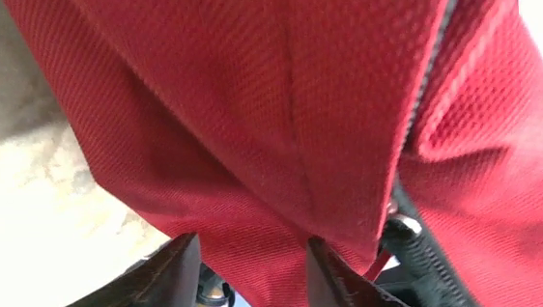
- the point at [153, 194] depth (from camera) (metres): 0.146
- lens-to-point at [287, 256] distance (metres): 0.162
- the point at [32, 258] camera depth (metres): 0.182
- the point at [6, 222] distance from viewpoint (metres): 0.159
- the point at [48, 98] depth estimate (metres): 0.148
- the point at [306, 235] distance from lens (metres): 0.150
